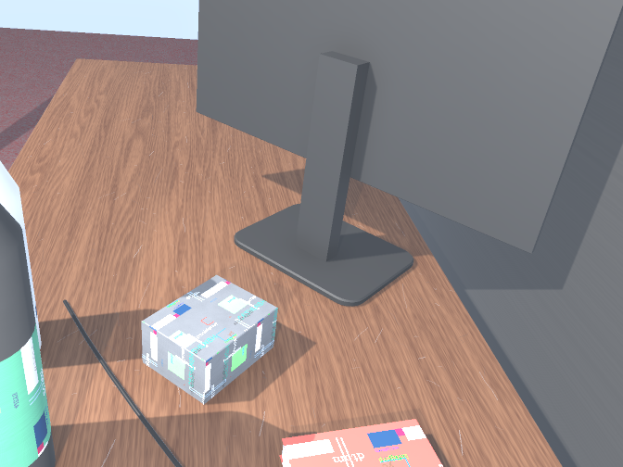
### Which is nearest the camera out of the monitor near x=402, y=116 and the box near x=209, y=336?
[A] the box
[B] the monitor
[A]

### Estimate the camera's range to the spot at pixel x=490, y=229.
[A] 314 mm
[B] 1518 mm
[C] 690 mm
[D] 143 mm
[C]

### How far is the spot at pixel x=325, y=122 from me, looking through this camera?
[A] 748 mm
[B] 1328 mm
[A]

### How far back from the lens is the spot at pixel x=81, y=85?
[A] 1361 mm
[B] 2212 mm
[A]

